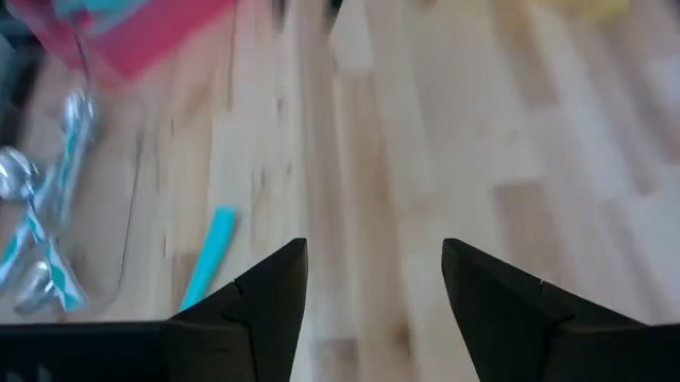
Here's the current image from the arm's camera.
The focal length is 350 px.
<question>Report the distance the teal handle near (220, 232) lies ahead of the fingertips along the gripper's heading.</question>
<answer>Roughly 17.5 cm.</answer>
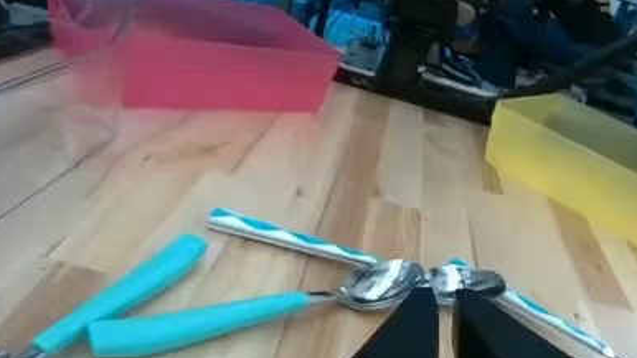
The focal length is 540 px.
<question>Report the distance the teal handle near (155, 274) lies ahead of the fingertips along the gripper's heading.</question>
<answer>Roughly 15.9 cm.</answer>
